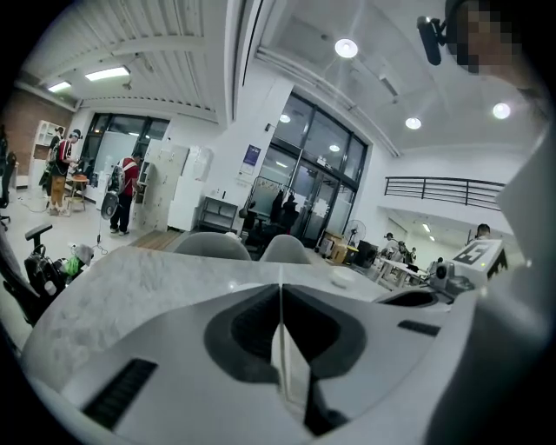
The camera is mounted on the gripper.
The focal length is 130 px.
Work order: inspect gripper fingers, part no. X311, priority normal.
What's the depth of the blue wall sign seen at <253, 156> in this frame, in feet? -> About 9.2ft.
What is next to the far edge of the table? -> Two grey chairs are next to the far edge of the table.
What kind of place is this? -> It is a bright indoor workspace with white walls and high ceilings.
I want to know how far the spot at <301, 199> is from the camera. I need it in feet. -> About 12.2ft.
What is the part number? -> The part number is X311.
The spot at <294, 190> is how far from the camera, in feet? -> About 11.3ft.
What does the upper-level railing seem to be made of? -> Dark metal
